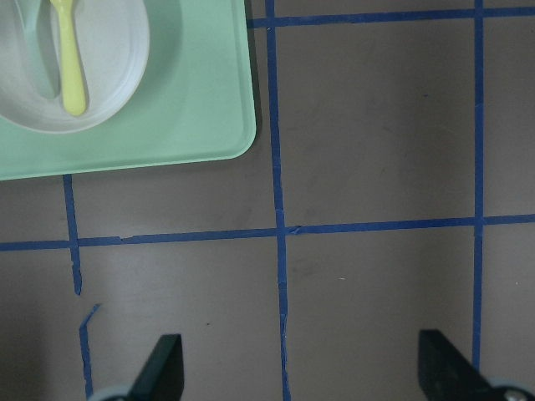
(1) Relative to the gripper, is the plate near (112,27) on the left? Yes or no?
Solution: yes
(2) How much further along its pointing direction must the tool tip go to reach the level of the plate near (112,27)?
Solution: Still 0.281 metres.
